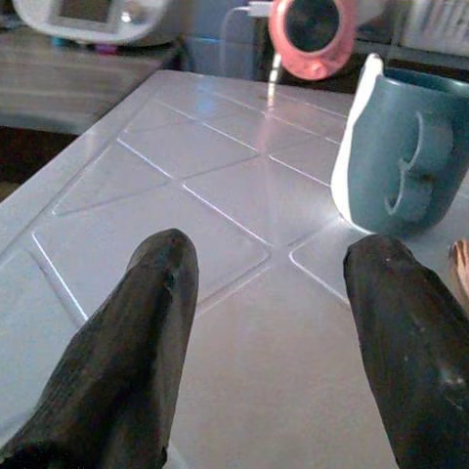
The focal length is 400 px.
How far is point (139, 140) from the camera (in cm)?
34.1
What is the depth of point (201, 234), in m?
0.220
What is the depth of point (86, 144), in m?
0.314
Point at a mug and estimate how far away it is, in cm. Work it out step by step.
Location: (415, 126)
Endpoints: (344, 134), (465, 172)
Apparent size = √((465 - 344)² + (172 - 134)²) = 127 px
True size ≈ 7.1 cm
Depth = focal length × true size / apparent size = 400 × 7.1 / 127 = 22.4 cm
